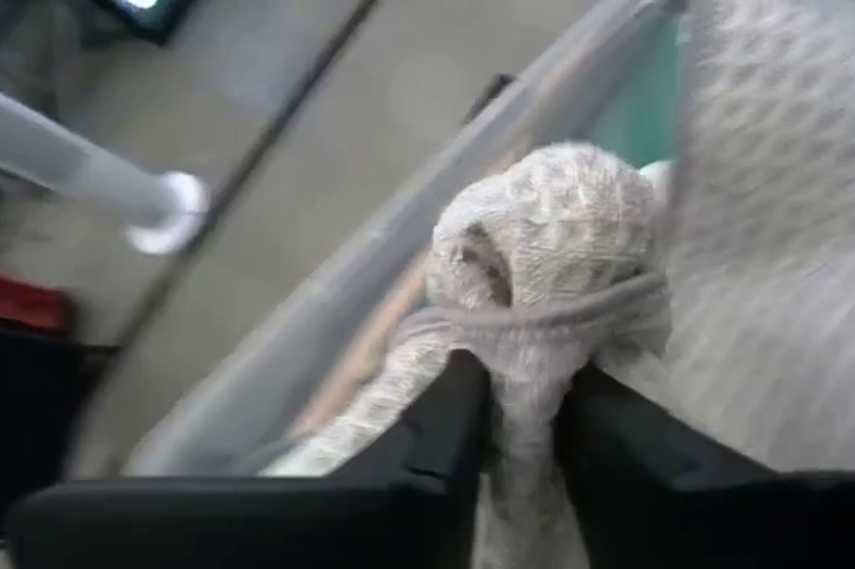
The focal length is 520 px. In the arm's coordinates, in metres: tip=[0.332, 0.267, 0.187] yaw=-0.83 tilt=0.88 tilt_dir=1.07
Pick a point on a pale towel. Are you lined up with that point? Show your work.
Pale towel: pixel (534, 371)
Spot straight below the gripper: (514, 376)
Gap right in the image ≈ 0.009 m
Gap up in the image ≈ -0.005 m
Image right, in the arm's axes = (cos(yaw), sin(yaw)) = (cos(-0.83), sin(-0.83)) = (0.675, -0.738)
Image up, in the arm's axes = (-sin(yaw), cos(yaw)) = (0.738, 0.675)
Move = gap right × image right + gap up × image up = 0.009 × (0.675, -0.738) + (-0.005) × (0.738, 0.675) = (0.002, -0.010) m
Target = tip + move = (0.332, 0.267) + (0.002, -0.010) = (0.334, 0.257) m
Distance to move = √(0.002² + (-0.010)²) = 0.010 m
Lined up (within 0.02 m)? 0.010 < 0.02, so yes
